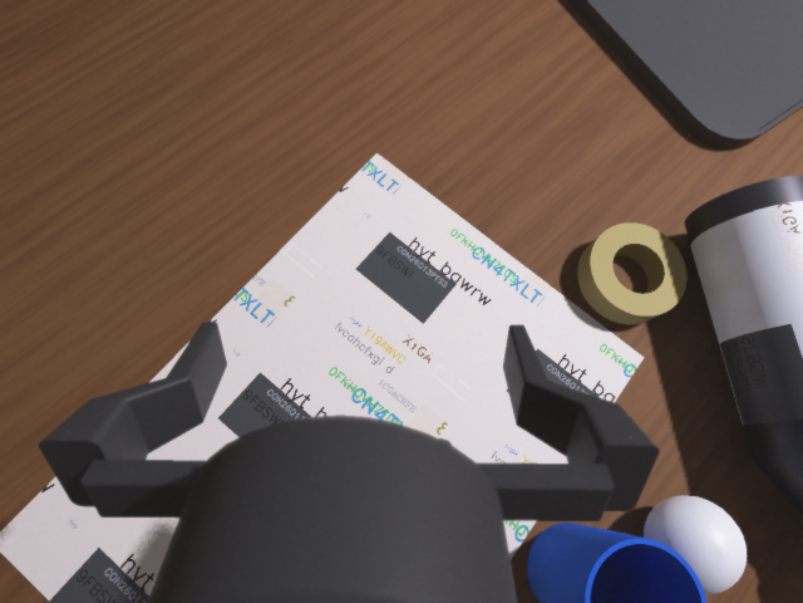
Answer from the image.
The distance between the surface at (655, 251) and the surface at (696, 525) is 6.0 inches.
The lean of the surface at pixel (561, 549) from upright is 1°.
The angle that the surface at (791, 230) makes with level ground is 20°.
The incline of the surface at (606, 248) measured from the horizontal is 0°.
